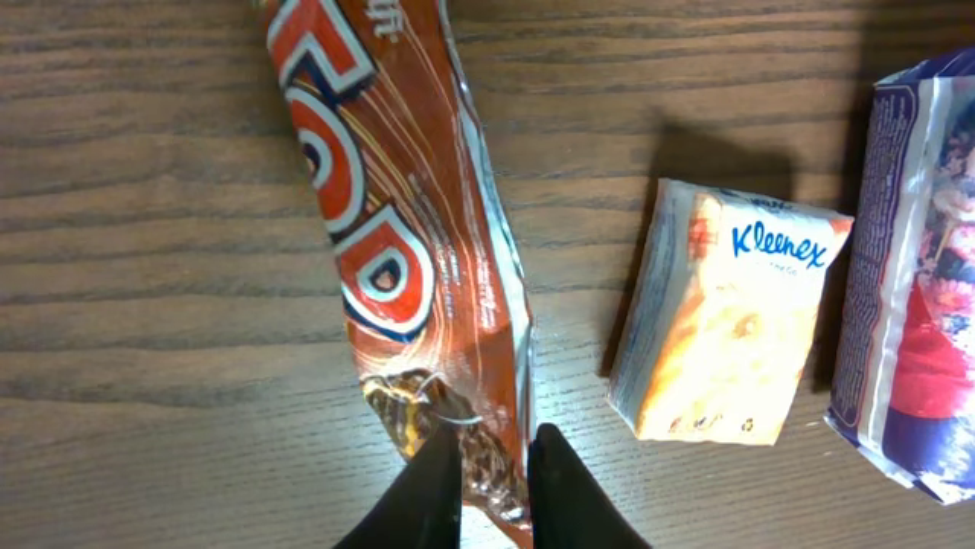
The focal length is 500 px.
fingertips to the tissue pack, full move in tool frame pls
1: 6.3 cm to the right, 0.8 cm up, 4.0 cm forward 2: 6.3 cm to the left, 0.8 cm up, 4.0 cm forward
1
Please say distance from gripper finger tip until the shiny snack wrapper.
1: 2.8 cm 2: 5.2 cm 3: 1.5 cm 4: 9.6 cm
2
